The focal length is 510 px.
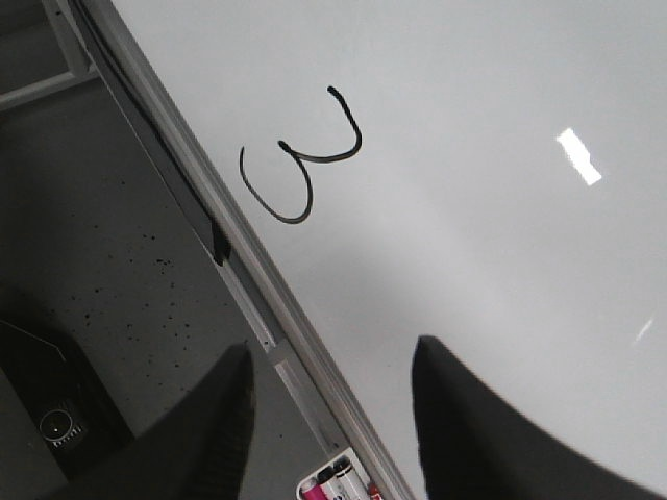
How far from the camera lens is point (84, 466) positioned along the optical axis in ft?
2.82

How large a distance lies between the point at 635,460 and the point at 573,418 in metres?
0.03

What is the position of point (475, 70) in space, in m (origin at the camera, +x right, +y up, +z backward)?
(0.062, 0.076, -0.232)

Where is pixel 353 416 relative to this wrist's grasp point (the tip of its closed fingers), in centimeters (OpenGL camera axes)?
(0.9, -7.6, -19.5)

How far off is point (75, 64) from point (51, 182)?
0.27 metres

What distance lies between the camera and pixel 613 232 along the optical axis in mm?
216

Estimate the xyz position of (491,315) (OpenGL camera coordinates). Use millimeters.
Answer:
(76, -38, -253)

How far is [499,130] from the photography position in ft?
0.76

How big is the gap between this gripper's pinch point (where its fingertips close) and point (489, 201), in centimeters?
15.1

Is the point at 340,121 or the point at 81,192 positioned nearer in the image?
the point at 340,121

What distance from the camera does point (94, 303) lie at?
109.6cm

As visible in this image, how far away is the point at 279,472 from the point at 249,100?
962 mm

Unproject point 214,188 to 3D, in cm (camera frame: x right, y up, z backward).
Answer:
(-8.1, 3.4, -33.4)

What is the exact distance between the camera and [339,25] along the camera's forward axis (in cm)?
26.6

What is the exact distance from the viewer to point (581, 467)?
68 millimetres

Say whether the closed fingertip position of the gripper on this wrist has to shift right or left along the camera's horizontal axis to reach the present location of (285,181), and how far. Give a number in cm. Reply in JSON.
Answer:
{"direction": "left", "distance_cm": 3.2}

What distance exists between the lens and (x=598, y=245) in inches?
8.68

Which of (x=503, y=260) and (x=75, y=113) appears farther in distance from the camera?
(x=75, y=113)

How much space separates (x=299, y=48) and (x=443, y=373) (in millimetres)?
231

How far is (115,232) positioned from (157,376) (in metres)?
0.33

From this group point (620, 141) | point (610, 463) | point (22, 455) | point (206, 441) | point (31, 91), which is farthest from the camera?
point (31, 91)

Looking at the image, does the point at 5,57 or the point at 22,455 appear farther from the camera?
the point at 5,57

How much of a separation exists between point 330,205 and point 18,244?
1058 millimetres

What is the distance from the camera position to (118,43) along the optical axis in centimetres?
35.1

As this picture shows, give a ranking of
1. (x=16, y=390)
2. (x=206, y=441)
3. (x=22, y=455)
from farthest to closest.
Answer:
1. (x=16, y=390)
2. (x=22, y=455)
3. (x=206, y=441)

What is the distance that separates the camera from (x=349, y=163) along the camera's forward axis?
28.0 cm

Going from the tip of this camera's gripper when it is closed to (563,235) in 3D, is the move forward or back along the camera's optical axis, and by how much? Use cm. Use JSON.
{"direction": "forward", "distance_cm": 11.0}
